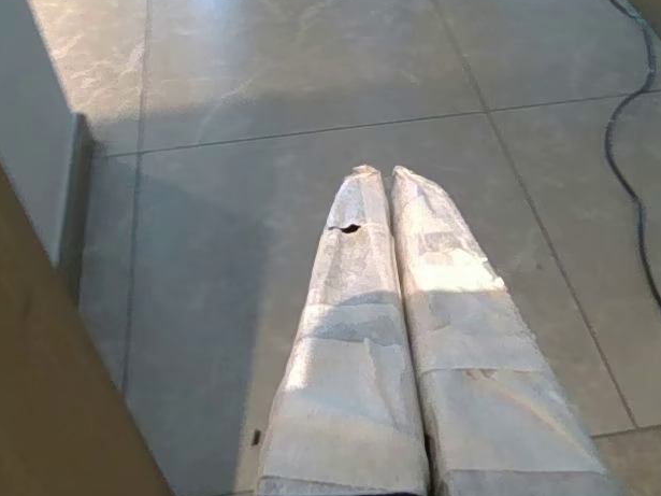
- Depth to the spot at pixel (94, 160), please. (Unit: m)
- 1.17 m.
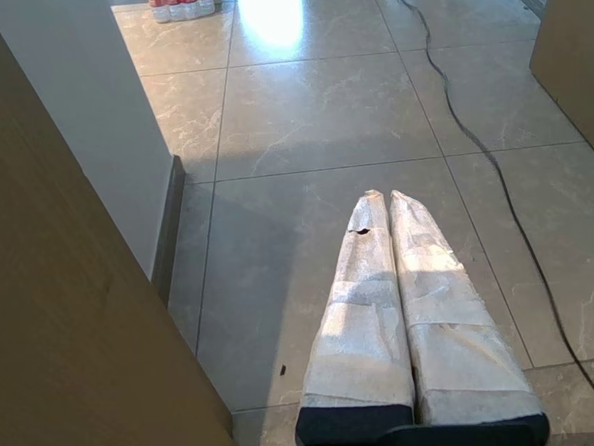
- Depth to the spot at pixel (179, 79), please. (Unit: m)
- 1.62 m.
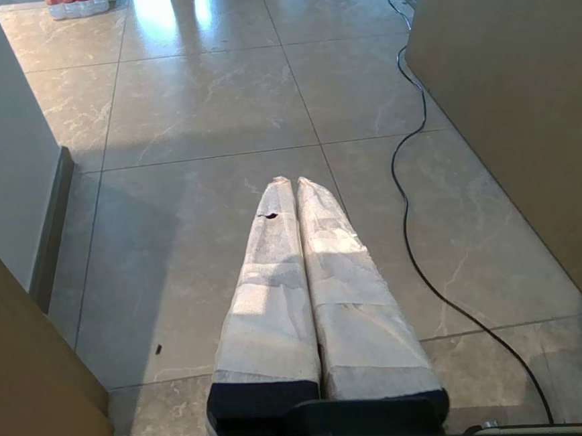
- Depth to the spot at pixel (131, 398), please. (Unit: m)
- 0.75 m.
